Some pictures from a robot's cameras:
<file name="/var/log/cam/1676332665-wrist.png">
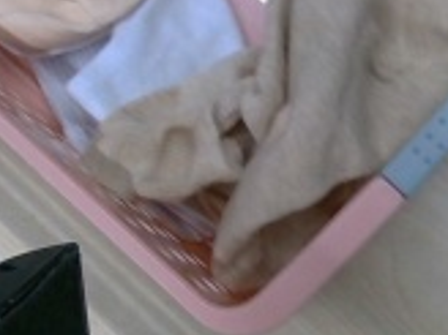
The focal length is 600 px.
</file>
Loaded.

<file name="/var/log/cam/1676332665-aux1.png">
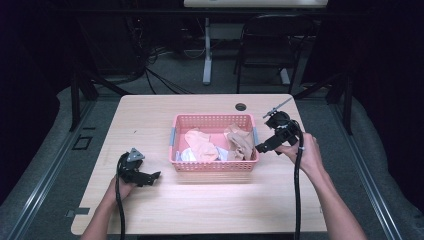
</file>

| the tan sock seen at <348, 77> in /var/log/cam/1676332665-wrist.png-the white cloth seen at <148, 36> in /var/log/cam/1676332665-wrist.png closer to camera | The tan sock. |
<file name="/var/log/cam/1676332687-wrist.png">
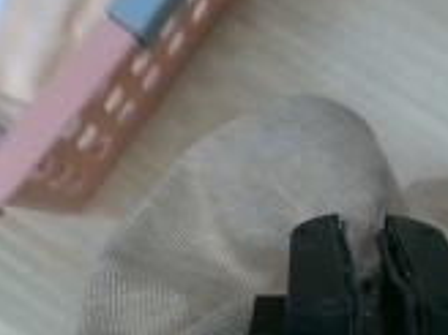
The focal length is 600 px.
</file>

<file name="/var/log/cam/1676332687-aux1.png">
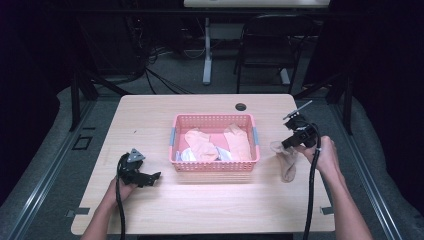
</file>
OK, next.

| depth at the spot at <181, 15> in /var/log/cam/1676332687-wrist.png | 8 in. |
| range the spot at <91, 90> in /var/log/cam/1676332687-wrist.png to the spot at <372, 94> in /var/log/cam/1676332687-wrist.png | 5 in. |
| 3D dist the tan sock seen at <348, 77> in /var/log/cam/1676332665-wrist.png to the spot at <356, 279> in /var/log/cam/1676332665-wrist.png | 3 in. |
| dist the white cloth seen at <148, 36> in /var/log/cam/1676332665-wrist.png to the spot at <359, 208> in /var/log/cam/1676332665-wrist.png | 5 in. |
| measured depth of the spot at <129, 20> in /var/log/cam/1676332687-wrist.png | 6 in. |
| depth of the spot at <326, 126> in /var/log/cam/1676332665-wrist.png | 7 in. |
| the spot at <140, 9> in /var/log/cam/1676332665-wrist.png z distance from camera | 10 in. |
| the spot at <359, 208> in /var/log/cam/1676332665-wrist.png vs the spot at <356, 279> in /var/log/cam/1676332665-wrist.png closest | The spot at <359, 208> in /var/log/cam/1676332665-wrist.png. |
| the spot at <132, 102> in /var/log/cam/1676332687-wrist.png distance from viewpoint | 8 in. |
